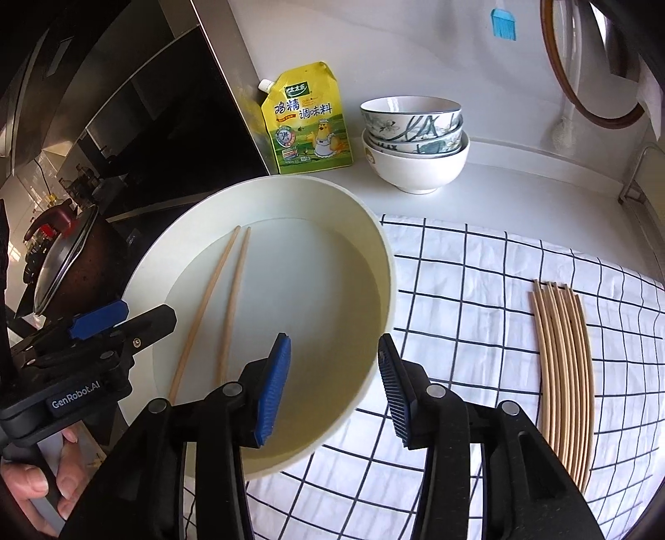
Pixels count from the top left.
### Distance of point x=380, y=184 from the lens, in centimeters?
It's roughly 33.9cm from the lens.

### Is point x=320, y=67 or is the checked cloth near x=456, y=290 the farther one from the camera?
point x=320, y=67

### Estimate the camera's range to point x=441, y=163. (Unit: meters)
It's roughly 0.233m from the lens.

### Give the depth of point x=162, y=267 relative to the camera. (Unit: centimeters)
Close to 26.7cm.

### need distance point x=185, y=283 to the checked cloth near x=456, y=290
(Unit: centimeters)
30.8cm or so.

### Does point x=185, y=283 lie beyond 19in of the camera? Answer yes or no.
No.

